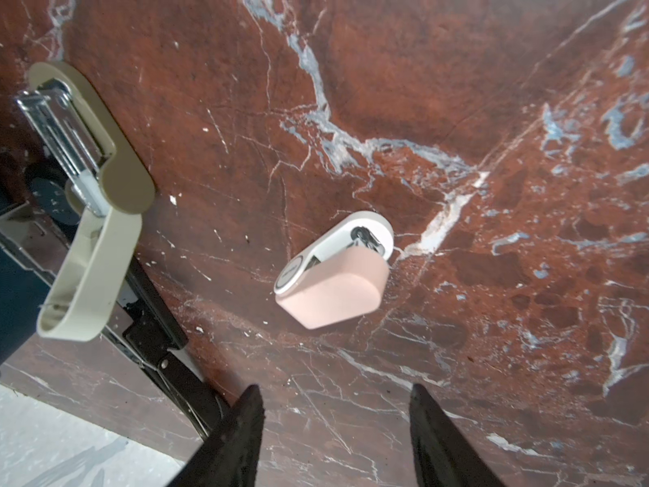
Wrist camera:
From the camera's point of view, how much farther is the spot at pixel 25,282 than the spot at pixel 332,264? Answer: 8.4 centimeters
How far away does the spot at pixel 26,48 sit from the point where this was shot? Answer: 12.7 centimeters
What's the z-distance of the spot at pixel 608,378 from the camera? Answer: 15.5 centimeters
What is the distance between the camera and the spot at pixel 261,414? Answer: 9.5 centimeters
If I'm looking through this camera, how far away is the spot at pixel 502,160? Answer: 10.4 centimeters
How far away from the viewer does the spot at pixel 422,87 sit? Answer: 9.7 centimeters
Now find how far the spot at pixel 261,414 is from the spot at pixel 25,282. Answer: 21.5 centimeters
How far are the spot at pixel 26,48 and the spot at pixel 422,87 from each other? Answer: 17.3 centimeters
